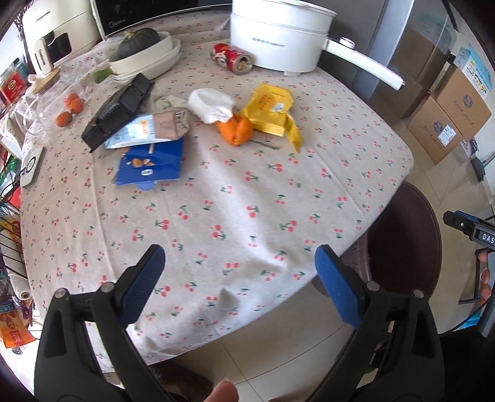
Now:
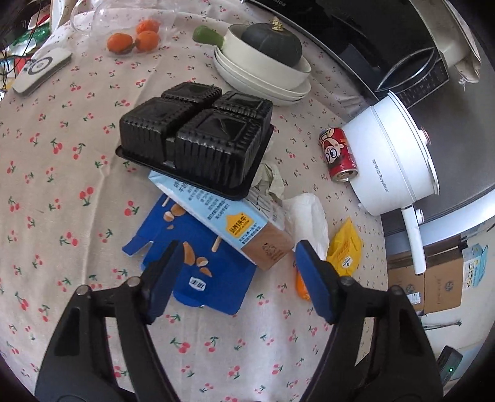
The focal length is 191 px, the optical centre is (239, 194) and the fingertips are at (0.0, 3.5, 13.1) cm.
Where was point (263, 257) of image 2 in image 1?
[167, 131]
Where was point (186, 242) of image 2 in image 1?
[134, 158]
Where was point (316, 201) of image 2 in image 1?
[203, 89]
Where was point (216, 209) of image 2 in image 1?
[132, 130]
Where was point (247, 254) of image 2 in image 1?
[161, 137]
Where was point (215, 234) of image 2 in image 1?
[148, 145]
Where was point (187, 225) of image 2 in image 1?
[132, 152]
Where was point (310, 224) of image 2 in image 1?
[200, 101]
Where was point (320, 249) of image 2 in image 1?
[223, 109]
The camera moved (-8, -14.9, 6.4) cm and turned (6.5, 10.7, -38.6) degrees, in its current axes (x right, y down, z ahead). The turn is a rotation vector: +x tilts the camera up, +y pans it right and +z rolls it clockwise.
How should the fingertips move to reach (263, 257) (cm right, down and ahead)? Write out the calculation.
Same point in image 1: (167, 131)
Lens distortion: too large to triangulate
Estimated depth ≈ 13.6 cm
Right of the camera ≈ 1.8 cm
Down from the camera ≈ 4.7 cm
Offset = (right, down, depth) - fingertips = (1.8, 4.7, 13.6) - (0.0, 3.5, 13.1) = (1.8, 1.2, 0.5) cm
Between the fingers? maybe
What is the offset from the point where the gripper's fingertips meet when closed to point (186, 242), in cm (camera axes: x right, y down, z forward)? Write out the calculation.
Same point in image 1: (134, 158)
Lens distortion: too large to triangulate
Estimated depth ≈ 13.7 cm
Right of the camera ≈ -4.0 cm
Down from the camera ≈ 3.6 cm
Offset = (right, down, depth) - fingertips = (-4.0, 3.6, 13.7) - (0.0, 3.5, 13.1) = (-4.0, 0.1, 0.6) cm
Between the fingers? maybe
